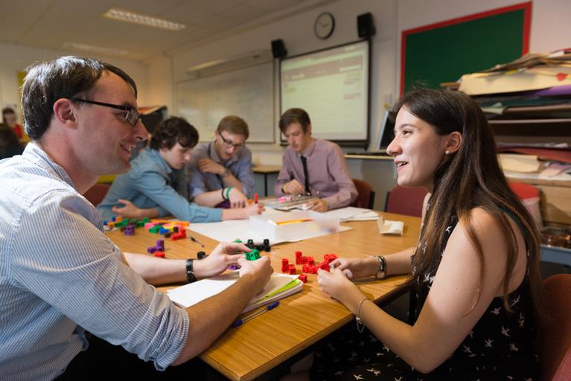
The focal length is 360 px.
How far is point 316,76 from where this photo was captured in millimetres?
4688

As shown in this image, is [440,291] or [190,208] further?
[190,208]

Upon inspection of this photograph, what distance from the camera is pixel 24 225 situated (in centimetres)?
69

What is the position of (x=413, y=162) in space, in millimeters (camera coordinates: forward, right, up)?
(1111, 400, 87)

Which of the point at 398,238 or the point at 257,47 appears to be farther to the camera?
the point at 257,47

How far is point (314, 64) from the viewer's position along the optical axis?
4.69m

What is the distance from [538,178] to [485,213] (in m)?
1.80

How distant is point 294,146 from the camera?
299 centimetres

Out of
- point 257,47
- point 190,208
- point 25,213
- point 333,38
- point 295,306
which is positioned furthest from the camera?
point 257,47

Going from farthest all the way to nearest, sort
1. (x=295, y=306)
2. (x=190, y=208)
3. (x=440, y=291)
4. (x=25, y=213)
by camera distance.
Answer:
(x=190, y=208) > (x=295, y=306) > (x=440, y=291) > (x=25, y=213)

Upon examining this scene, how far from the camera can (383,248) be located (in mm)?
1567

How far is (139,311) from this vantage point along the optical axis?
754mm

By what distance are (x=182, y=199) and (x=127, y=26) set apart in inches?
185

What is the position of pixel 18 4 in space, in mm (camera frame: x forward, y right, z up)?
(4562, -3430, 2393)

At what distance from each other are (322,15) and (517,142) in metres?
2.85

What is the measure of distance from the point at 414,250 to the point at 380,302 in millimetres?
327

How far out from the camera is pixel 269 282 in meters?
1.14

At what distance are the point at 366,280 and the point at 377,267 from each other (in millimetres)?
59

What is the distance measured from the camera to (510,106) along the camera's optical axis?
2.47 metres

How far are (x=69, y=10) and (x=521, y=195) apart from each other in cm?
563

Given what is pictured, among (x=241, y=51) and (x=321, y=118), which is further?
(x=241, y=51)

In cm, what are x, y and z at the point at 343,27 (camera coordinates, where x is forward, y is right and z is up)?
(437, 71, 200)

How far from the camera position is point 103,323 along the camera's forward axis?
0.72 meters
